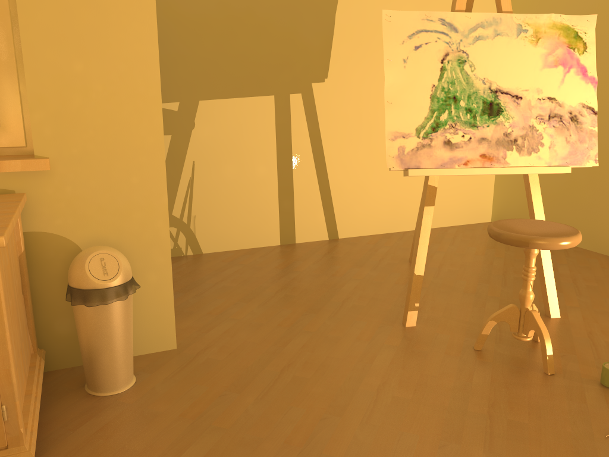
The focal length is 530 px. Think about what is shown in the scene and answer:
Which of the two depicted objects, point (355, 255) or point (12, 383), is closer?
point (12, 383)

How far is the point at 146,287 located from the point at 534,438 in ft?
5.01

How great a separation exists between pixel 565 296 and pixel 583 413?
1.21 metres

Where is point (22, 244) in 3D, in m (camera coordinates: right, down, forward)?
(-1.00, 0.06, 1.87)

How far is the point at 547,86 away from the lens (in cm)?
249

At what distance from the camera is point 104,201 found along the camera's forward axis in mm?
2030

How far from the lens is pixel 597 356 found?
7.27 feet

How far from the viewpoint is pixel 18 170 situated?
1848 millimetres

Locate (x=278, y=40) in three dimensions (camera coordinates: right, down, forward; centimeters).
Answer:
(-18, -128, 357)

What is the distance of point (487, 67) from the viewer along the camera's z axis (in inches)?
96.4

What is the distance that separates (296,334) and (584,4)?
121 inches

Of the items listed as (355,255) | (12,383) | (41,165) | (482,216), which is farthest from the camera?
(482,216)

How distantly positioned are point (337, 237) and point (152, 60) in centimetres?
237

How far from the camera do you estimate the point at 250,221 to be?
3.78 metres

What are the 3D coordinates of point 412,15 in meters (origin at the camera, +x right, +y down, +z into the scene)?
(0.49, -0.97, 2.39)

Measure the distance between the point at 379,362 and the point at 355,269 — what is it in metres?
1.22

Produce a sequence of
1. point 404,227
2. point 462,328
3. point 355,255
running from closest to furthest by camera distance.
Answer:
1. point 462,328
2. point 355,255
3. point 404,227

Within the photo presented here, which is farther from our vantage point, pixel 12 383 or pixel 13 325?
pixel 13 325

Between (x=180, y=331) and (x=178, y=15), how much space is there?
2009 millimetres

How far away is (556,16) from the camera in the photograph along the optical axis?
2.49 meters

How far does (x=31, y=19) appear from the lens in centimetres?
181

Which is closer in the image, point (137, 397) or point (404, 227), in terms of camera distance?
point (137, 397)

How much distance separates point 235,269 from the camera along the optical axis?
3352mm
